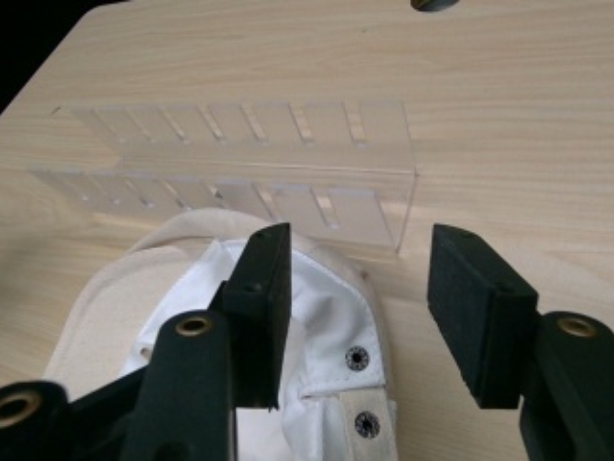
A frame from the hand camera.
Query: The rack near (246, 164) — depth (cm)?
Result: Approximately 35.3 cm.
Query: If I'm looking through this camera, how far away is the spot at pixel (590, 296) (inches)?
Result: Roughly 8.4 in from the viewpoint.
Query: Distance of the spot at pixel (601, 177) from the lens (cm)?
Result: Roughly 24.2 cm.
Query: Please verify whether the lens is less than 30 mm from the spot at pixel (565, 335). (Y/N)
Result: N
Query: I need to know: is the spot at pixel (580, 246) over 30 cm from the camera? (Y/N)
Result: N
